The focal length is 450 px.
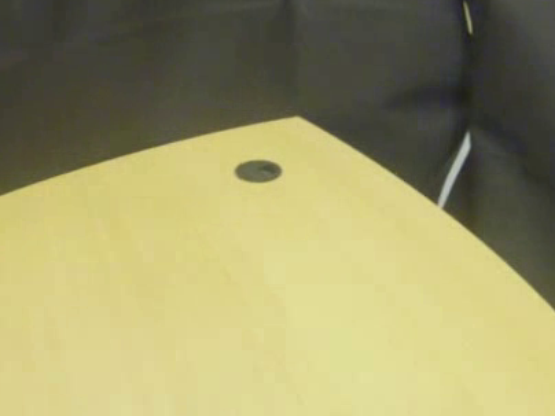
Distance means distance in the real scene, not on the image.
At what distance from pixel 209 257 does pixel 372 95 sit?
42.4 cm

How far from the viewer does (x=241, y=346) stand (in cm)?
29.7

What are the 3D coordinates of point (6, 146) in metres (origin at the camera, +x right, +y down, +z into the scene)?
(-0.333, -0.111, 0.491)

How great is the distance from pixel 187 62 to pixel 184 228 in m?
0.282

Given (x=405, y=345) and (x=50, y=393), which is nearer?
(x=50, y=393)

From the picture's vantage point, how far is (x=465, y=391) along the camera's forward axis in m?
0.263

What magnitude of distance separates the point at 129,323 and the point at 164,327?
2.9cm

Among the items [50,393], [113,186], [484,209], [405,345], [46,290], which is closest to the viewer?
[50,393]

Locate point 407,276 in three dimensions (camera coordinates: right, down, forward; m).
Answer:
(0.113, 0.059, 0.366)

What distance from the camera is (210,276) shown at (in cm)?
36.5

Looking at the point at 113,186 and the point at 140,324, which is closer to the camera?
the point at 140,324

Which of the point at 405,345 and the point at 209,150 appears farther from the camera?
the point at 209,150

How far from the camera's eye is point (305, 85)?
648 millimetres

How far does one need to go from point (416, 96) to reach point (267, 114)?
9.39 inches

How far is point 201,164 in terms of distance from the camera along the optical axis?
55.5 centimetres

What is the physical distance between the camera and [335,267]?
0.376m

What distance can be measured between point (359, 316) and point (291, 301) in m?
0.055

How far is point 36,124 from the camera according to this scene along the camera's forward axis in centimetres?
49.9

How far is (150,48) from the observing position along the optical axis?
1.727ft

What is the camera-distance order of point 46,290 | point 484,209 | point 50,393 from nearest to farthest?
point 50,393 < point 46,290 < point 484,209

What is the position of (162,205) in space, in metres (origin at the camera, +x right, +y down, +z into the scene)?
(-0.123, -0.005, 0.472)

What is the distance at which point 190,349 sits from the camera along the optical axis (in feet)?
0.961

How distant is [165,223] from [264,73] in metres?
0.318
